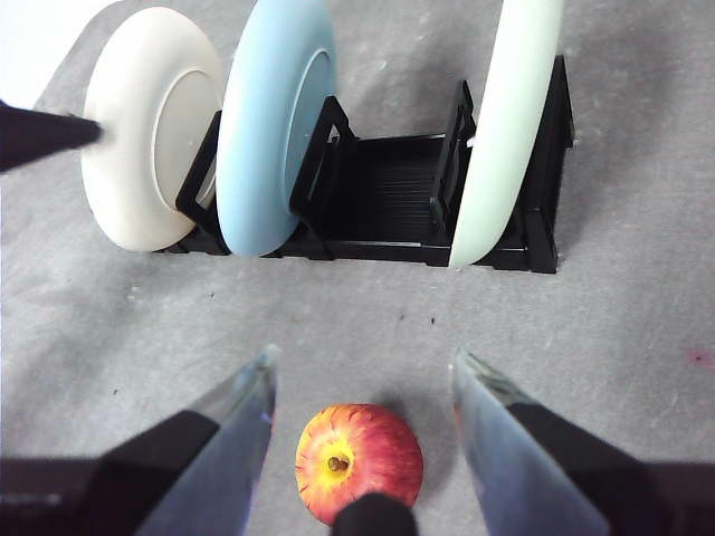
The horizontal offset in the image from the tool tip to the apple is 0.4 centimetres to the left.
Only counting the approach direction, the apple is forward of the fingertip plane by 10.0 centimetres.
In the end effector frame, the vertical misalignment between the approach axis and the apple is 12.2 centimetres down.
